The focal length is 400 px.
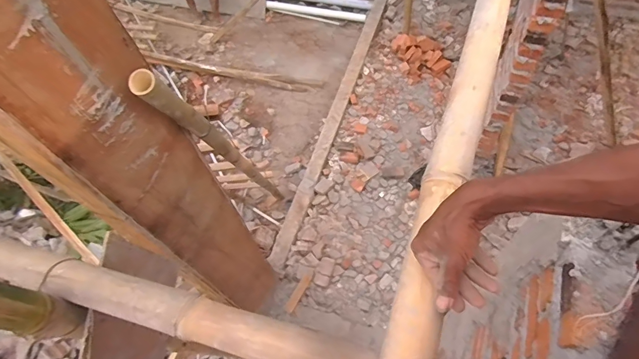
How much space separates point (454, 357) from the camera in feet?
4.07

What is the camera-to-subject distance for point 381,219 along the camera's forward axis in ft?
8.90

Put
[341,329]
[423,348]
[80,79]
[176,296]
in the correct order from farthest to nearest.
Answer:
[341,329] > [80,79] > [176,296] > [423,348]

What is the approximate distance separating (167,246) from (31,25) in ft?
2.48

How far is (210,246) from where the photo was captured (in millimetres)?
1535

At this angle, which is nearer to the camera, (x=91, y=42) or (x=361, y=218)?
(x=91, y=42)

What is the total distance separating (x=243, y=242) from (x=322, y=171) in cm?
121.9

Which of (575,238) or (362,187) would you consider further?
(362,187)

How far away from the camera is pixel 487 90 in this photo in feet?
2.07

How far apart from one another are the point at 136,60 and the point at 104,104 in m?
0.13

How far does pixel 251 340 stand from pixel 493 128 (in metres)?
1.68

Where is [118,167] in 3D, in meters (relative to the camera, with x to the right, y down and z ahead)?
(-0.487, -0.029, 0.964)

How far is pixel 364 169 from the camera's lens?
2903 mm

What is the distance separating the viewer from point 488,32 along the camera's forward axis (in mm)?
701

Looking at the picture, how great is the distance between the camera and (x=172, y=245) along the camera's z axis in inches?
51.26

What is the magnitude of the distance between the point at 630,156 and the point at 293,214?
2506 mm

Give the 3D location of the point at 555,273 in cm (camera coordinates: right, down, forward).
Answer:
(38.1, 15.3, 64.2)

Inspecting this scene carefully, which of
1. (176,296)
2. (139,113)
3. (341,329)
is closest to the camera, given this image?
(176,296)

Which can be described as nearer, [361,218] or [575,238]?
[575,238]

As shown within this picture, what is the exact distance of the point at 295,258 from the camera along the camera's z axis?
8.529 feet

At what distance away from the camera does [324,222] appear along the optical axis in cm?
273.9

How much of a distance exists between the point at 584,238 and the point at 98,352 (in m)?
0.81

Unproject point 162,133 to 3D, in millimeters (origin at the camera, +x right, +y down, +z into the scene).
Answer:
(-426, -125, 1077)
